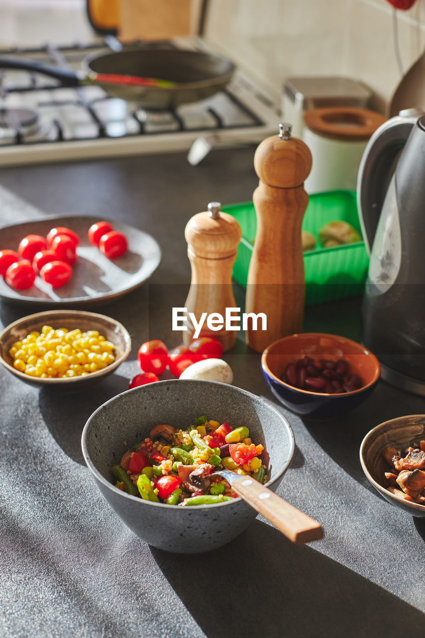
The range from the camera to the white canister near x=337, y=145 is 113.4 cm.
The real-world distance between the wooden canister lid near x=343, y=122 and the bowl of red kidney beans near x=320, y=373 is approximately 40.5 cm.
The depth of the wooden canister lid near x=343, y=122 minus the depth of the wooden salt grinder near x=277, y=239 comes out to 24.9 cm.
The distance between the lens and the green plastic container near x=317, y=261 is 100.8 cm.
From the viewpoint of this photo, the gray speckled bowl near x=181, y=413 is 84.9 cm away.
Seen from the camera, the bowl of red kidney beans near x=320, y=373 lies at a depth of 90.1 cm.
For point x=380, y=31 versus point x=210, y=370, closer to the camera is point x=210, y=370.
